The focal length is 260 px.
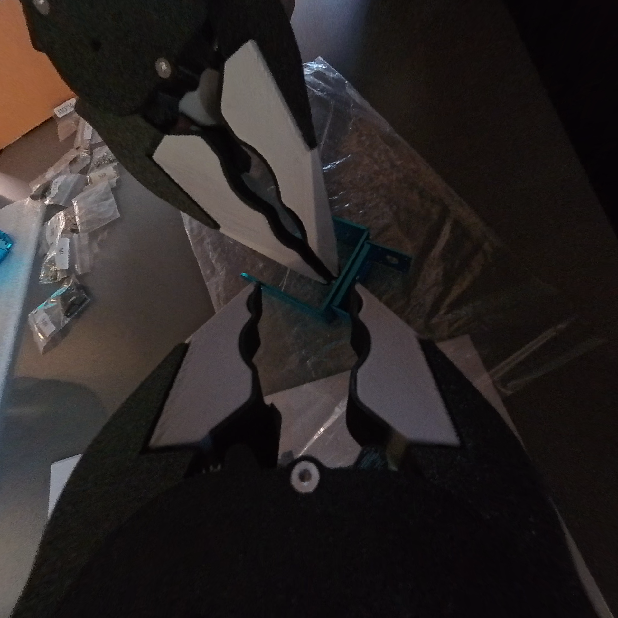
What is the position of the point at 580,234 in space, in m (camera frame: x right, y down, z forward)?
(0.145, -0.040, 0.138)

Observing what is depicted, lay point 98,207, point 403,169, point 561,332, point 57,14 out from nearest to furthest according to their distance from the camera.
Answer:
1. point 57,14
2. point 561,332
3. point 403,169
4. point 98,207

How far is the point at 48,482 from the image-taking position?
0.180 m

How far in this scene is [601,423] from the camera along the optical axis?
0.115m

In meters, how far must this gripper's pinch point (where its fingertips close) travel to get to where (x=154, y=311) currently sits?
0.130

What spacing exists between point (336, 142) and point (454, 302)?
15.0cm

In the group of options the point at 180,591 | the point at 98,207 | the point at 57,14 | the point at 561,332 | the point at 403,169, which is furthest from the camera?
the point at 98,207

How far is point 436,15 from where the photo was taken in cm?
21.1

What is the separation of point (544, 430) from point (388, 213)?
0.142 meters

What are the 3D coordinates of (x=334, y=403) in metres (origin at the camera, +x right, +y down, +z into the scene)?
(0.015, 0.054, 0.147)

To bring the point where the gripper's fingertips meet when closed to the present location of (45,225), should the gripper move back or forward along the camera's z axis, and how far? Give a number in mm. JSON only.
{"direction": "forward", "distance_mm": 116}

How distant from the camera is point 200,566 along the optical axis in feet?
0.134

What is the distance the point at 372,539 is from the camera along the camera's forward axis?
0.044 meters

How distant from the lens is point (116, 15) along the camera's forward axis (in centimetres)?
9.1

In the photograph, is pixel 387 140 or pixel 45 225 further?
pixel 45 225

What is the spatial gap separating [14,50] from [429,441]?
50.6 centimetres

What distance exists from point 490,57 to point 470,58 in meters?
0.013

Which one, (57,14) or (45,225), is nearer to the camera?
(57,14)

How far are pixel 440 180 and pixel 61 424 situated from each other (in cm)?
31.8

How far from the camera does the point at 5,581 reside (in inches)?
6.56

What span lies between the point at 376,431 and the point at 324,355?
0.288 ft

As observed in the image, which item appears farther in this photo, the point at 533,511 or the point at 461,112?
the point at 461,112

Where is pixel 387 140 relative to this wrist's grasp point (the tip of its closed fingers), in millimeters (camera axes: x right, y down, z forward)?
(57, -108, 36)

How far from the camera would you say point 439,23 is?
208mm

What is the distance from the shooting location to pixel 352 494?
4.9 centimetres

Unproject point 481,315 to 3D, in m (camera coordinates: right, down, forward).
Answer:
(0.093, 0.004, 0.140)

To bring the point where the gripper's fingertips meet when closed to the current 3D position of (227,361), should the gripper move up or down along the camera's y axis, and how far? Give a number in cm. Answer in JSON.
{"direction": "down", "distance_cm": 3.1}
